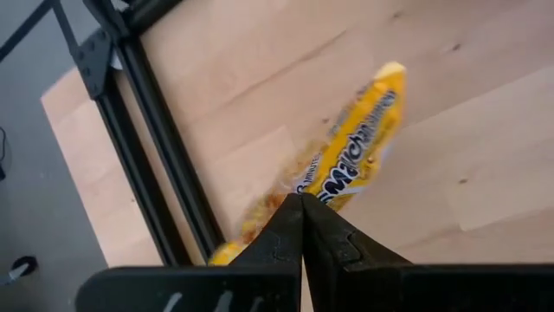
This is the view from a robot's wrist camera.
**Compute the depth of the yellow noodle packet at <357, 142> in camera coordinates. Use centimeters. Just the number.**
12.5

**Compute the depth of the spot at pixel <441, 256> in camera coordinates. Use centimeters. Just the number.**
22.3

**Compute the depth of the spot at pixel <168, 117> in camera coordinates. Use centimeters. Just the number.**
29.5

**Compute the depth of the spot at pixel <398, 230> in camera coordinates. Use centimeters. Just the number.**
23.3

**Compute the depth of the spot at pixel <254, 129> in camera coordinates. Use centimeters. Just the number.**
26.8

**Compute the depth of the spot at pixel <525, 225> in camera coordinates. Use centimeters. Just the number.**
20.1

